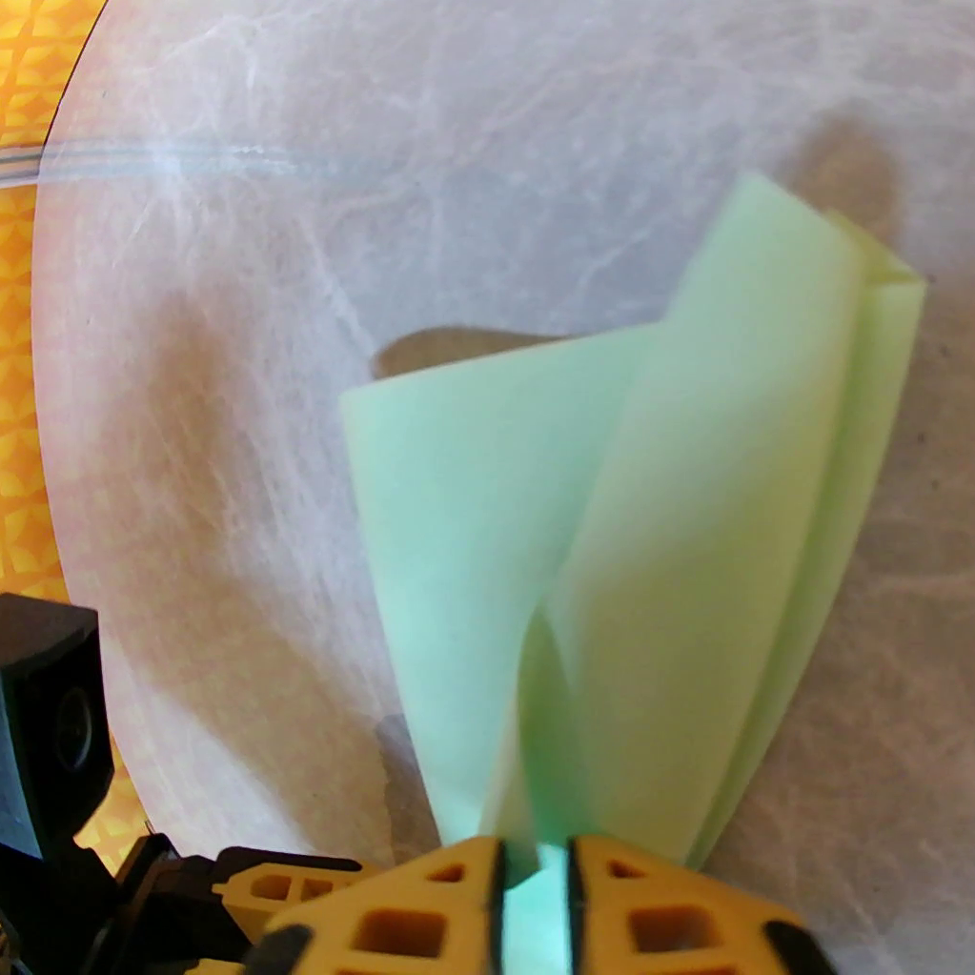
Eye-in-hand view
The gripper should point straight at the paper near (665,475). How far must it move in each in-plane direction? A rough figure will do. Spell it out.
One centimetre right, six centimetres up.
